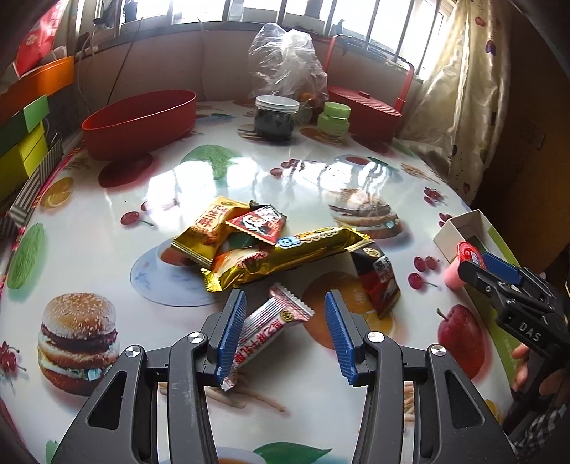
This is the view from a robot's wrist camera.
Out of the surface at x=266, y=156 and the surface at x=178, y=64, which is closer in?
It's the surface at x=266, y=156.

Could you tell me how far apart the surface at x=343, y=294 and the surface at x=369, y=377 really are?
About 10.3 cm.

Looking at this photo, what's the depth of the surface at x=343, y=294?
16.4 cm from the camera.

How far back from the lens is the surface at x=369, y=377?
Around 6.3 cm.

I'd like to know the distance between the surface at x=425, y=352 and the surface at x=391, y=205.
Looks like 22.7 cm.

How far from the surface at x=266, y=156 is the surface at x=178, y=64?
39.2 cm or so.

I want to know how far the surface at x=391, y=205 is from the camera.
About 25.9 cm from the camera.

